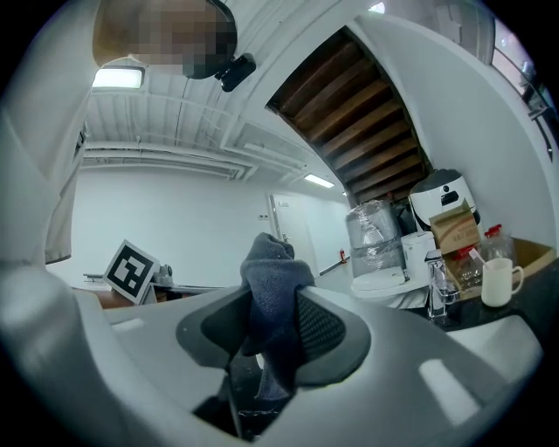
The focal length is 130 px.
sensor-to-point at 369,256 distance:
1.12m
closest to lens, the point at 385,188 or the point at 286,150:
the point at 385,188
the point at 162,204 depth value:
1.49m
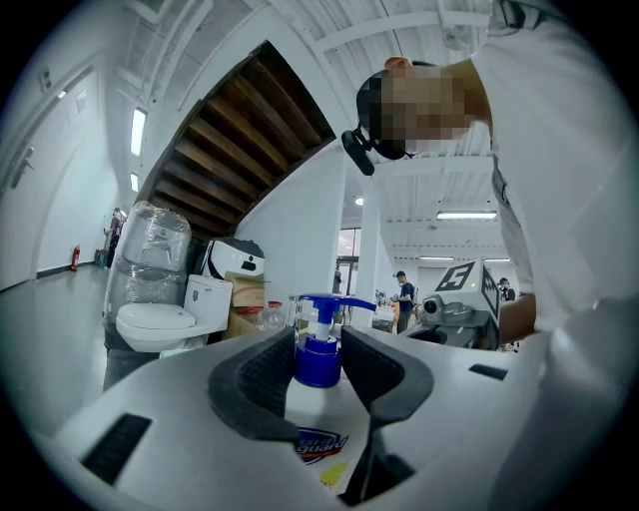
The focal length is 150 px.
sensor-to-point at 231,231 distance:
2.14m
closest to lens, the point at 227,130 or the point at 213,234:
the point at 227,130
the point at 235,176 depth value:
1.57m
